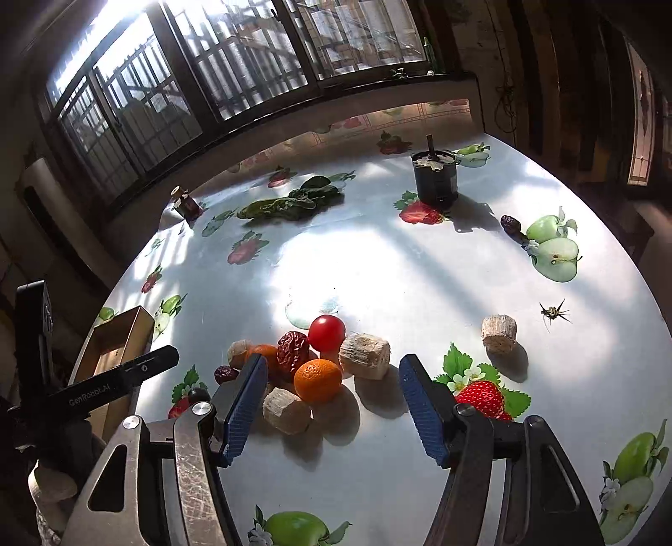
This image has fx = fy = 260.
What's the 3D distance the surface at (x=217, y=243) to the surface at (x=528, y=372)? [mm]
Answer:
Close to 493 millimetres.
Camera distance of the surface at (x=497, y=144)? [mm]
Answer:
Roughly 338 millimetres.
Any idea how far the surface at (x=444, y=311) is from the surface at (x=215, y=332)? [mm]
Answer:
Around 251 millimetres.
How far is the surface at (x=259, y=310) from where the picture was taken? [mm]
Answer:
Maybe 284 millimetres.
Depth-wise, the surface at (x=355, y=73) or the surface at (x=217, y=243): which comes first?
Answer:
Closer: the surface at (x=217, y=243)
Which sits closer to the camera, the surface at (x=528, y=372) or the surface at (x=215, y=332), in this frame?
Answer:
the surface at (x=528, y=372)
